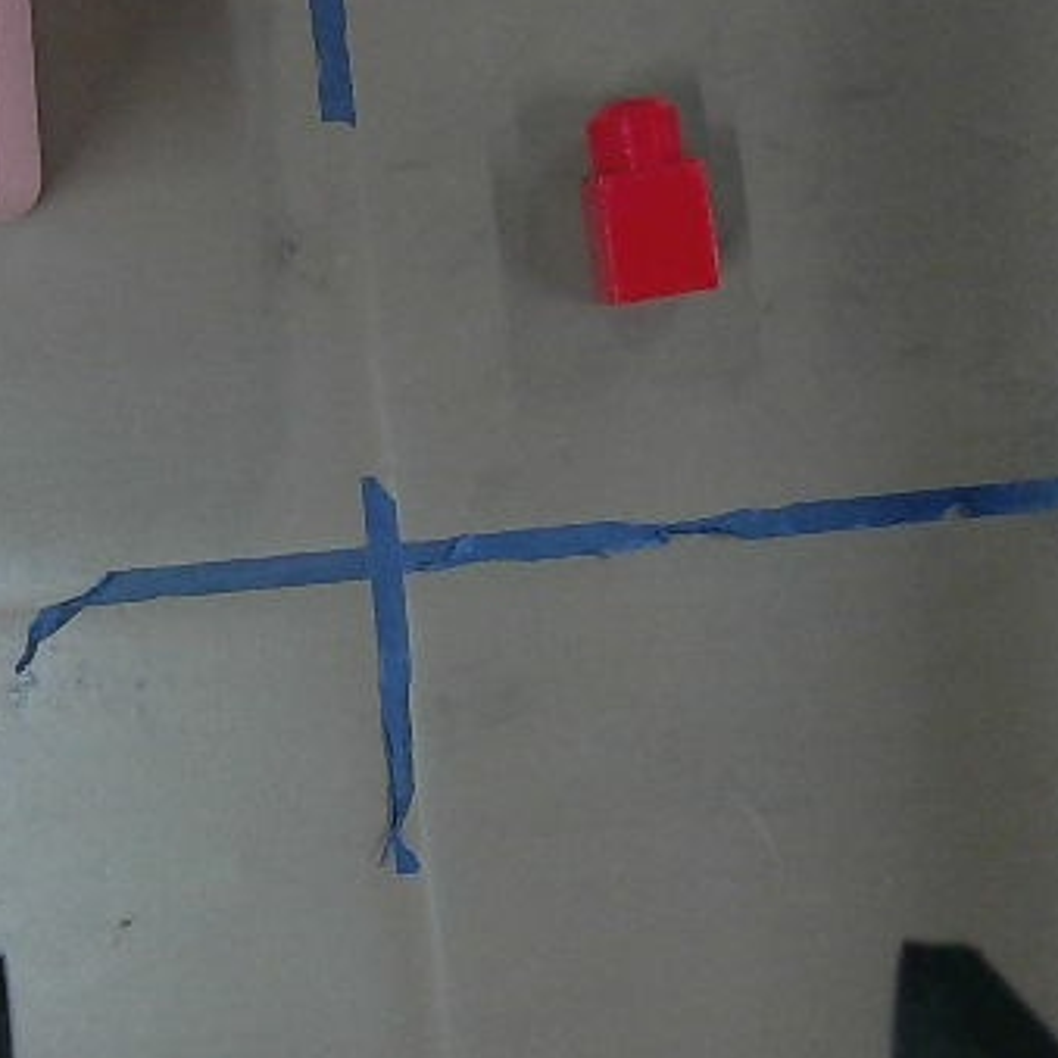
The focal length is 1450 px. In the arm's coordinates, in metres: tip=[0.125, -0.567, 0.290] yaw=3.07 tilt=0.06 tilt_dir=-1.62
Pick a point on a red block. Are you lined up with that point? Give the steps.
Red block: at (650, 207)
Going straight down, the gripper lands at: (386, 603)
Gap right in the image ≈ 0.076 m
Gap up in the image ≈ 0.116 m
Image right, in the arm's axes = (cos(yaw), sin(yaw)) = (cos(3.07), sin(3.07)) = (-0.997, 0.072)
Image up, in the arm's axes = (-sin(yaw), cos(yaw)) = (-0.072, -0.997)
Move = gap right × image right + gap up × image up = 0.076 × (-0.997, 0.072) + 0.116 × (-0.072, -0.997) = (-0.084, -0.110) m
Target = tip + move = (0.125, -0.567) + (-0.084, -0.110) = (0.041, -0.677) m
Distance to move = √((-0.084)² + (-0.110)²) = 0.138 m
Lined up (within 0.02 m)? 0.138 ≥ 0.02, so no
